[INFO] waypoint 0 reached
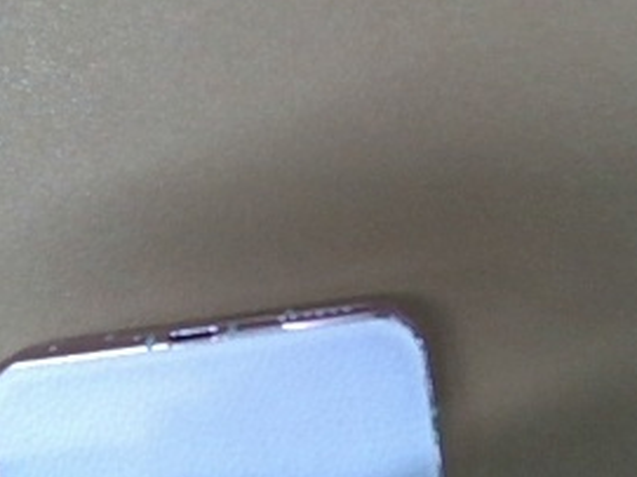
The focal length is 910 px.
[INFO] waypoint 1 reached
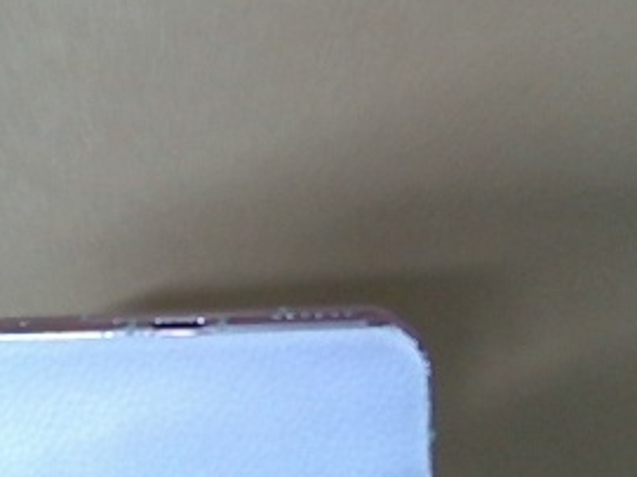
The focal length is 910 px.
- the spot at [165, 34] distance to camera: 18.6 cm
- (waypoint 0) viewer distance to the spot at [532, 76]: 16.2 cm
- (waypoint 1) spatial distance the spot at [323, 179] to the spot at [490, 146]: 3.6 cm
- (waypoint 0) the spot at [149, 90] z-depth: 15.9 cm
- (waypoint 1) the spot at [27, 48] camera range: 18.5 cm
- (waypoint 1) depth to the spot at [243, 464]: 14.0 cm
